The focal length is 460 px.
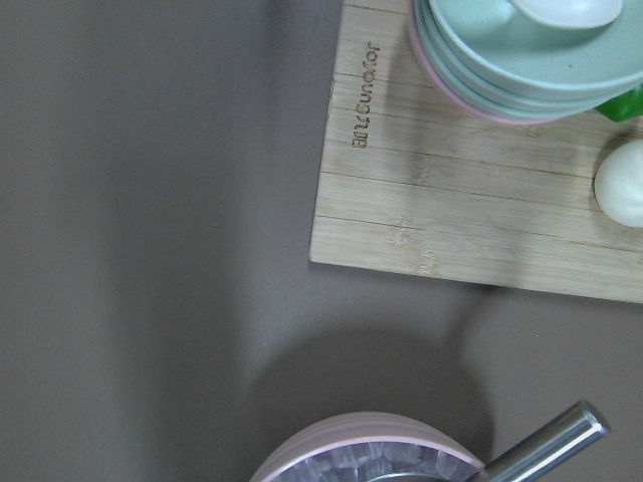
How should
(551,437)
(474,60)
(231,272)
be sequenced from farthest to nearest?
(231,272)
(551,437)
(474,60)

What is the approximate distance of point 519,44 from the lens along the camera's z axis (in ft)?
0.847

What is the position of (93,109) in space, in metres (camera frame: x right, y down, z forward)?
(-0.161, -0.091, 0.327)

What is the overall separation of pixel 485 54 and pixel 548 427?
0.664 feet

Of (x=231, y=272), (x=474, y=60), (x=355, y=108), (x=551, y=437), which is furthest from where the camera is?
(x=231, y=272)

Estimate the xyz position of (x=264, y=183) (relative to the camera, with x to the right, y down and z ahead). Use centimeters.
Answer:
(-4.2, -4.1, 33.7)

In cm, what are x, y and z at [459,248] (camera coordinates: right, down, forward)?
(9.8, 0.6, 33.4)

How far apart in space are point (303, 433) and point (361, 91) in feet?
0.760

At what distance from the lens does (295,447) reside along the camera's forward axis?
0.281m

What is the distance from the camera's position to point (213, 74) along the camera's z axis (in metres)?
0.327

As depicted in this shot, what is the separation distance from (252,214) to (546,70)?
207mm

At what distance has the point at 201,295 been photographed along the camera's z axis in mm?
345

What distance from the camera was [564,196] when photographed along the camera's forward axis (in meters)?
0.333

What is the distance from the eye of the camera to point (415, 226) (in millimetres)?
331

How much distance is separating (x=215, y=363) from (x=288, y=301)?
0.239 ft

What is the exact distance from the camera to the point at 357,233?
33.0cm

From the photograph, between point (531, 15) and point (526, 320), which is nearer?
point (531, 15)

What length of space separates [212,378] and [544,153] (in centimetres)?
29.3

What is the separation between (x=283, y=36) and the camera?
326 millimetres

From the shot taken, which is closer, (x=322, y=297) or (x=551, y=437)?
(x=551, y=437)

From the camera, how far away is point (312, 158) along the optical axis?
33.6cm

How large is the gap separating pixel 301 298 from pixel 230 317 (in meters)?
0.055

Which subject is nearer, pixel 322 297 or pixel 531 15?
pixel 531 15
